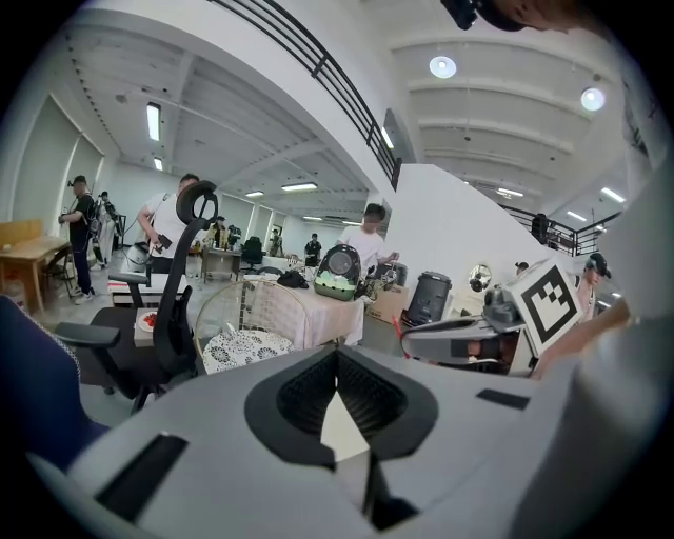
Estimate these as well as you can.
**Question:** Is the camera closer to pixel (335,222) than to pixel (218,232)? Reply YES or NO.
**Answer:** NO.

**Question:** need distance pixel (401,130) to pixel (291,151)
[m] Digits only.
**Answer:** 3.56

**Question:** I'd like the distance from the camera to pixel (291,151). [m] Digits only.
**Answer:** 2.31

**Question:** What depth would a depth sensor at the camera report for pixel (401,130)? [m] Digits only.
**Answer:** 3.52

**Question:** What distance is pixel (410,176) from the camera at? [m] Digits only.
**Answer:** 3.42

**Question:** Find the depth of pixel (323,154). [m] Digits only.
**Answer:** 2.41

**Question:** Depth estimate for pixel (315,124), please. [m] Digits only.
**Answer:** 1.39

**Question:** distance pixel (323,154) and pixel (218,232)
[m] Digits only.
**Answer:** 2.73

